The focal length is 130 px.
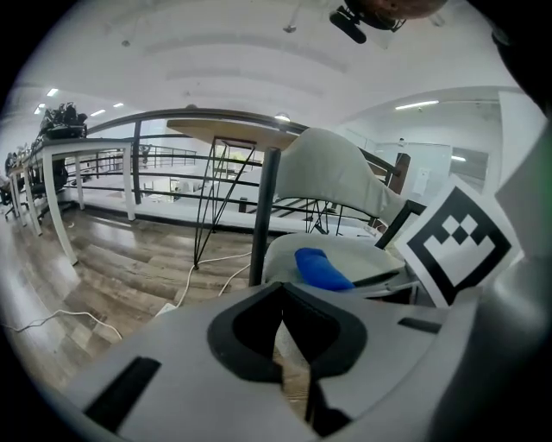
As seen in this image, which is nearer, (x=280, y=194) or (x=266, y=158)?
(x=266, y=158)

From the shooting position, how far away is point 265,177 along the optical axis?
0.504 ft

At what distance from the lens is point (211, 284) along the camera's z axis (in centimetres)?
60.8

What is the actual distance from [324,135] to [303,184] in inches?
8.15

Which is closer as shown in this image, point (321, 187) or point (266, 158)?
point (266, 158)

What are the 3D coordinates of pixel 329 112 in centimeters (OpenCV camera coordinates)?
(142.1, -296.1, 283.8)

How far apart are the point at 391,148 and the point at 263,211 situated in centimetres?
473.4

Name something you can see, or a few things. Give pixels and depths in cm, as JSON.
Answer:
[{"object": "wooden table", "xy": [232, 131], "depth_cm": 42.8}]

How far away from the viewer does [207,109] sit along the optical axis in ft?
2.545

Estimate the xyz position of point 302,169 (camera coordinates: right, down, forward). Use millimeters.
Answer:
(77, -163, 397)

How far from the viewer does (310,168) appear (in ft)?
1.359

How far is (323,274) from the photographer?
17.2cm

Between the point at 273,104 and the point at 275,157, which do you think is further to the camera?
the point at 273,104

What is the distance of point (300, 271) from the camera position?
0.660 ft

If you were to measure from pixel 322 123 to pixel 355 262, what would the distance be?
4329 mm

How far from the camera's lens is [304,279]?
0.632 feet

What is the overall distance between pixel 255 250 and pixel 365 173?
1.647 ft

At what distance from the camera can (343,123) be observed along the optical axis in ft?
8.631
